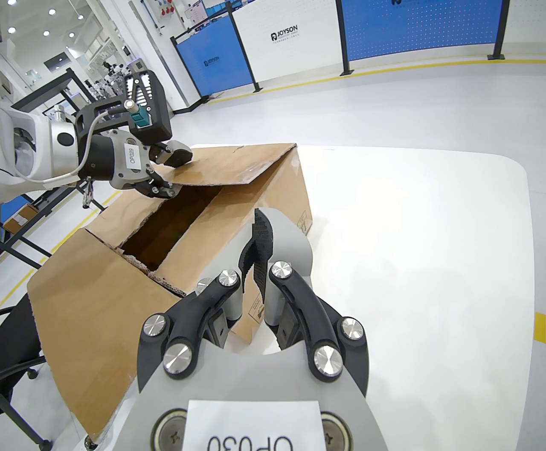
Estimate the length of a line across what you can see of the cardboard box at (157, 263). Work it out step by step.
Actual size: about 34.8 cm
Edge pixels: (51, 368), (280, 143)
Size in pixels = sqrt((280 - 51)^2 + (368 - 143)^2) = 321 px
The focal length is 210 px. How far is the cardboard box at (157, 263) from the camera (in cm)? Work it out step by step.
Depth = focal length * actual size / size in pixels = 210 * 34.8 / 321 = 22.8 cm
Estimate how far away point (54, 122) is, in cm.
20.2
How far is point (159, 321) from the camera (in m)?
0.071
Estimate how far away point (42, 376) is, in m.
1.080
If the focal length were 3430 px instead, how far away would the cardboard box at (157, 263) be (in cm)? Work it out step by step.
Depth = focal length * actual size / size in pixels = 3430 * 34.8 / 321 = 371.9 cm
